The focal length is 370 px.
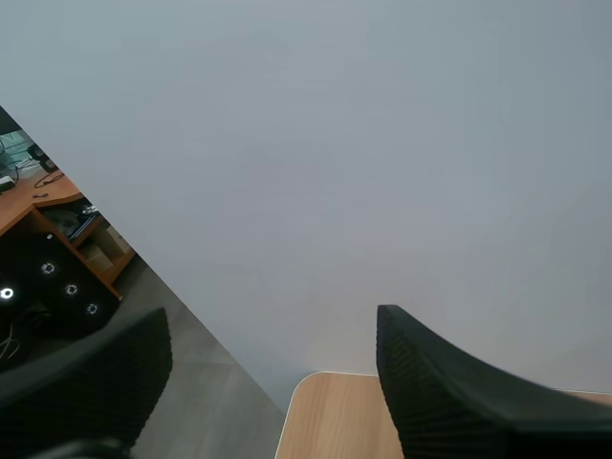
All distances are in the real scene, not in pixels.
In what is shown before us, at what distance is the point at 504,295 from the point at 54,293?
222.1 centimetres

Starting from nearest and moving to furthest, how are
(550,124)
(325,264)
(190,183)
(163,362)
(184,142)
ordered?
(163,362) → (550,124) → (184,142) → (190,183) → (325,264)

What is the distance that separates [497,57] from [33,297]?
2496 millimetres

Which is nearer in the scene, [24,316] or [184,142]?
[184,142]

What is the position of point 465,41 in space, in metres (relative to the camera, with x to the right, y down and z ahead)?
(0.095, -0.117, 0.231)

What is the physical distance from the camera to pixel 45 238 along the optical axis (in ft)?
6.258

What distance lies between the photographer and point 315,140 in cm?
30.3

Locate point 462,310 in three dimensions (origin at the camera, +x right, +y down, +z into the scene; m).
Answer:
(0.163, 0.089, 0.405)

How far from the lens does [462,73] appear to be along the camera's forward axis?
24.3 centimetres

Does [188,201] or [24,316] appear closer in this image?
[188,201]

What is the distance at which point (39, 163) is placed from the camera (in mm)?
2157

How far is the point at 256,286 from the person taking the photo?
468mm

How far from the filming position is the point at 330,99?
0.909ft

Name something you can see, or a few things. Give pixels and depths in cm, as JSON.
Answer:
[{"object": "table", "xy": [329, 417], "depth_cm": 55.1}]

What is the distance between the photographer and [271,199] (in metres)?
0.360

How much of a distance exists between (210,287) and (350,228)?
0.760 feet

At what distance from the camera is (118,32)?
279 millimetres

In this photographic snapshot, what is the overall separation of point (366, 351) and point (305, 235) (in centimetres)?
22.6
